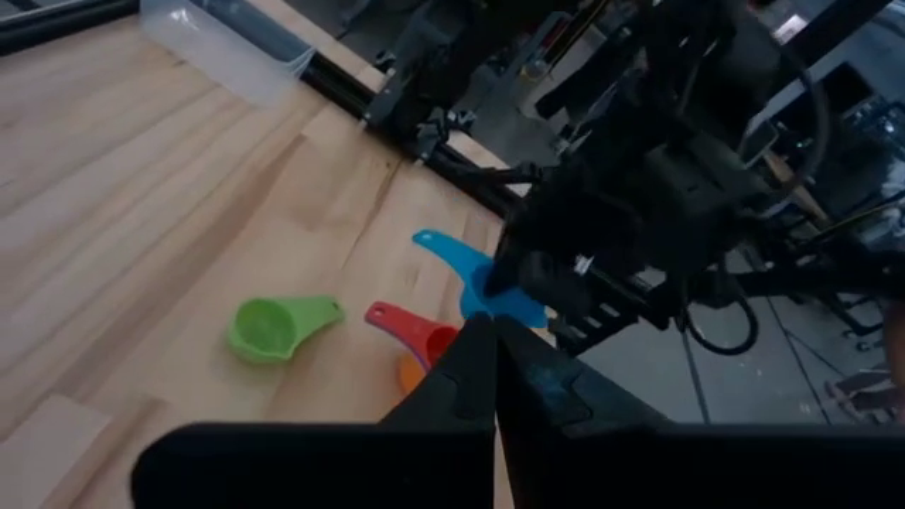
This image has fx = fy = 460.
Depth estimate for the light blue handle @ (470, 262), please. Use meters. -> The light blue handle @ (470, 262) sits about 0.411 m away.
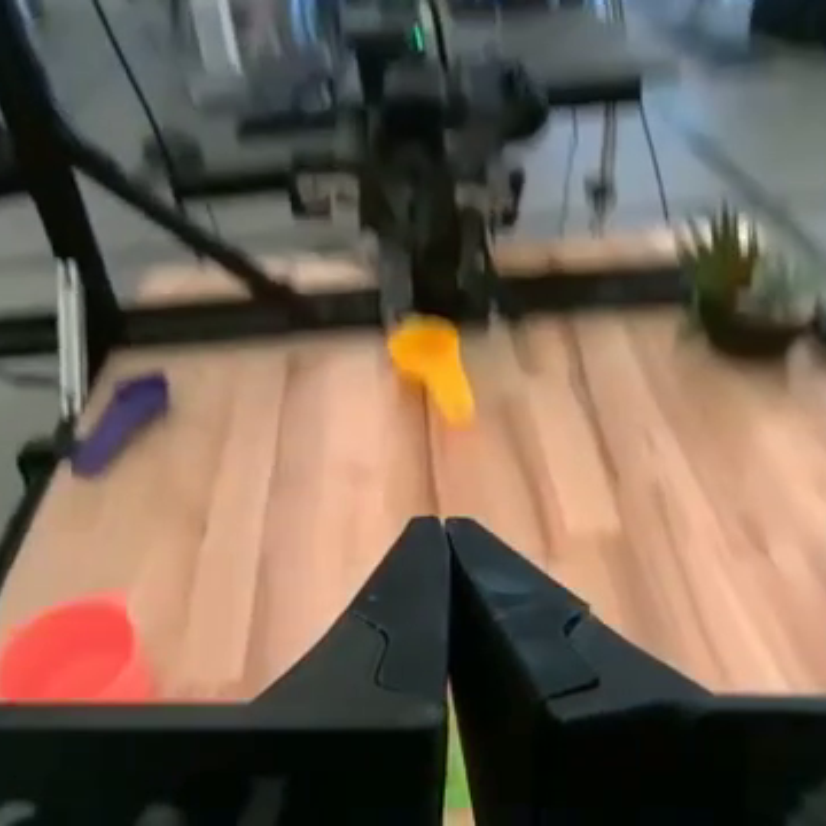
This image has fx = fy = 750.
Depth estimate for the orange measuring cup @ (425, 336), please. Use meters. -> The orange measuring cup @ (425, 336) sits about 0.734 m away.
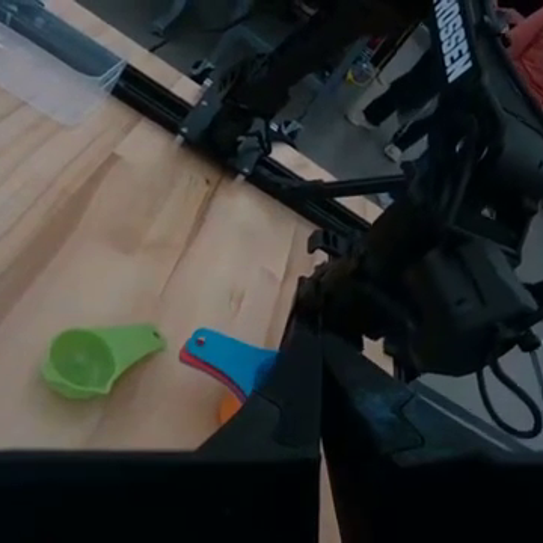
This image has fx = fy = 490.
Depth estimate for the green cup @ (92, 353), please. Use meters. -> The green cup @ (92, 353) sits about 0.429 m away.
